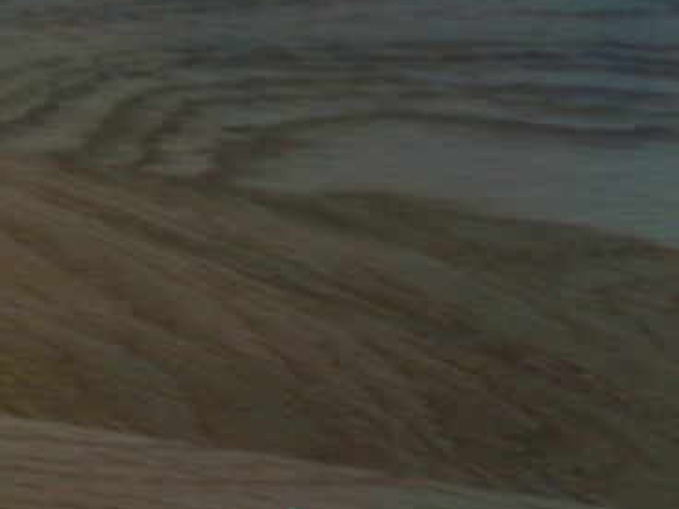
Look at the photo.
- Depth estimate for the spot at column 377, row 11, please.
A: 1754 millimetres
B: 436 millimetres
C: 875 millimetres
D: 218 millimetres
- D: 218 millimetres
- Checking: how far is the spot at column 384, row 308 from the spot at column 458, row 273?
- 16 millimetres
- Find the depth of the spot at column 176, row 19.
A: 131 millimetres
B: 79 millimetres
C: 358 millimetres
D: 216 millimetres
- D: 216 millimetres
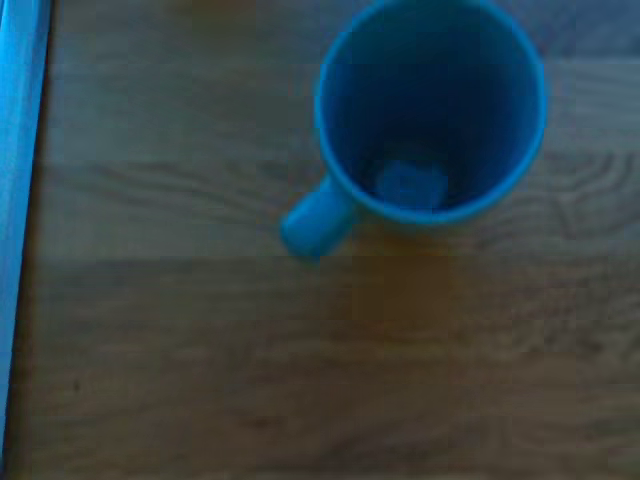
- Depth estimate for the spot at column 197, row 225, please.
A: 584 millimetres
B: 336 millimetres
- B: 336 millimetres
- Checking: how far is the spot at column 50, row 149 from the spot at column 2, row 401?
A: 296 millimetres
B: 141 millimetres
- B: 141 millimetres
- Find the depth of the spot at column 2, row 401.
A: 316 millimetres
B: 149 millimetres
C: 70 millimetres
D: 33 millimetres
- A: 316 millimetres
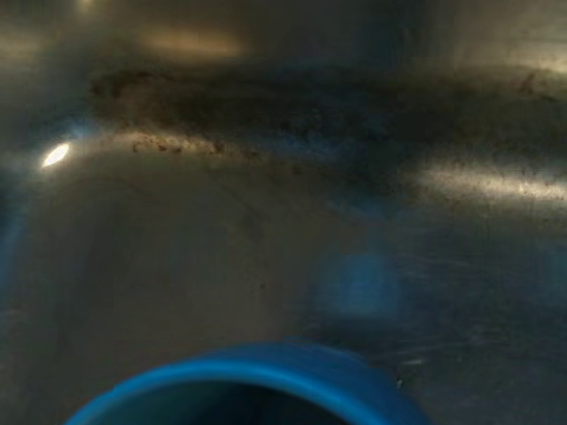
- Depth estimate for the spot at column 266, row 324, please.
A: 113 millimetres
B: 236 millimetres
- B: 236 millimetres
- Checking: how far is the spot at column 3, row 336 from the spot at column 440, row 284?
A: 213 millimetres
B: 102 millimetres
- A: 213 millimetres
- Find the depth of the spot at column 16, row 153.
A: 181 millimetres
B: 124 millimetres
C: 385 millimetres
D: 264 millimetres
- D: 264 millimetres
